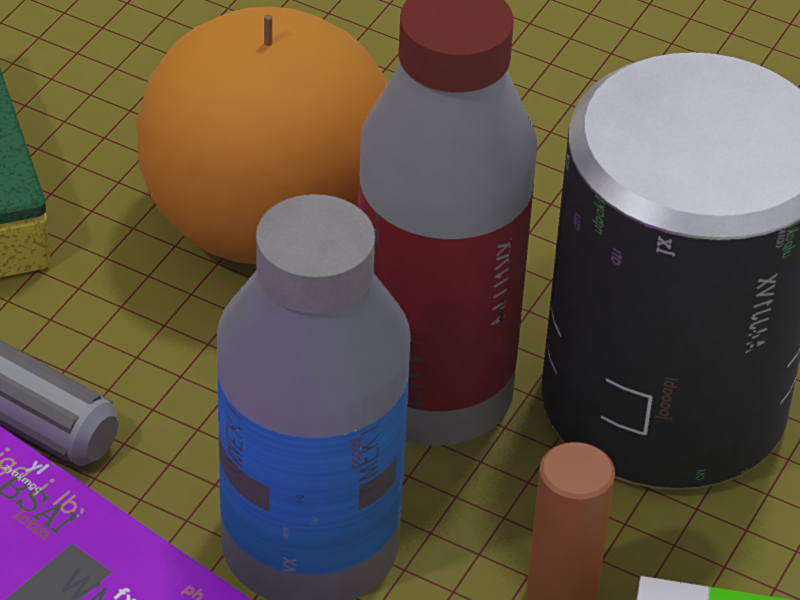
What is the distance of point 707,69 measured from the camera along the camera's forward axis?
2.444ft

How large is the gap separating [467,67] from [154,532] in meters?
0.167

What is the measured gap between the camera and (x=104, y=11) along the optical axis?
0.925 m

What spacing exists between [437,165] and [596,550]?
0.113 metres

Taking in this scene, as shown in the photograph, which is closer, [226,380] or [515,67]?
[226,380]

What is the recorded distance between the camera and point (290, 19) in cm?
81.2

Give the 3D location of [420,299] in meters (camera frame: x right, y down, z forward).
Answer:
(0.006, 0.000, 0.748)

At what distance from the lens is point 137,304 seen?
2.713 feet

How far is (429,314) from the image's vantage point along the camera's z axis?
751mm

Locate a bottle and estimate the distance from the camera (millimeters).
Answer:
[452, 211], 723 millimeters

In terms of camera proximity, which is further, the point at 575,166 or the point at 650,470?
the point at 650,470

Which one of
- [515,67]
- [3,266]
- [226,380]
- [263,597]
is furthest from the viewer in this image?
[515,67]

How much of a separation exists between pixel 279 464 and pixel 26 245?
0.157 metres

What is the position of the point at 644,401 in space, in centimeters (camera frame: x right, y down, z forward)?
(6.9, 2.8, 75.2)

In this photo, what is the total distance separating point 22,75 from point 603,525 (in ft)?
0.947

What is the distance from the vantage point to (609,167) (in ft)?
2.347

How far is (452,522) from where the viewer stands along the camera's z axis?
0.770 metres

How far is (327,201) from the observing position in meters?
0.688
